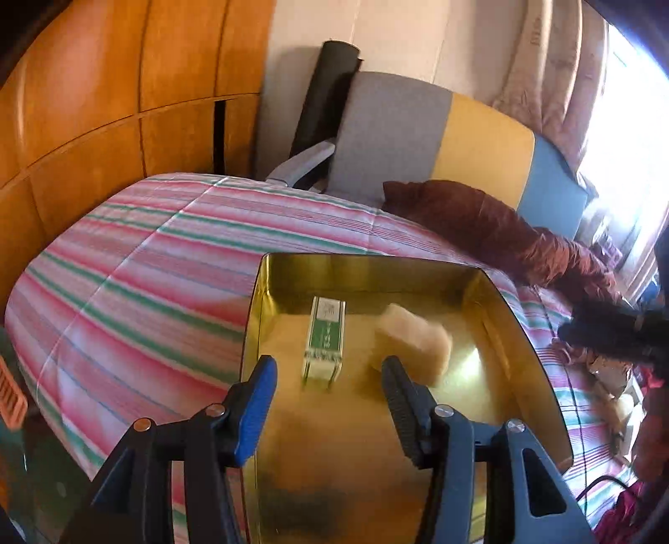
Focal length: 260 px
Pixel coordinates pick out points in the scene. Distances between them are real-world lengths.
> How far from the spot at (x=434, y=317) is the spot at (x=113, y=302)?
38.4 cm
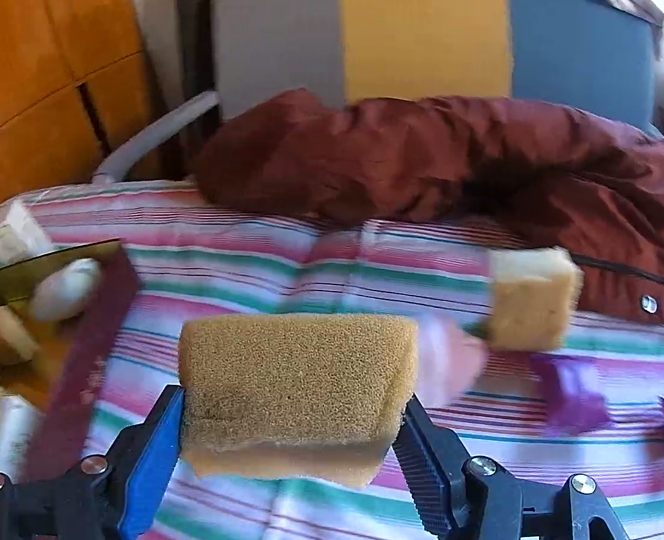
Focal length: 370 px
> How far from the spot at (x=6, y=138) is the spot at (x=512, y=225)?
120.6 cm
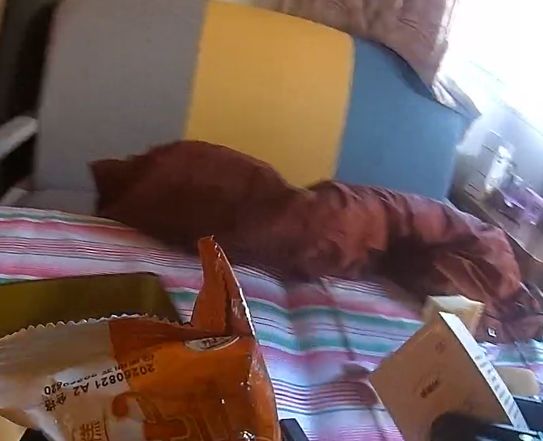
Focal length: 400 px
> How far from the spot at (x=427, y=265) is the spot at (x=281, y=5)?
90.1 cm
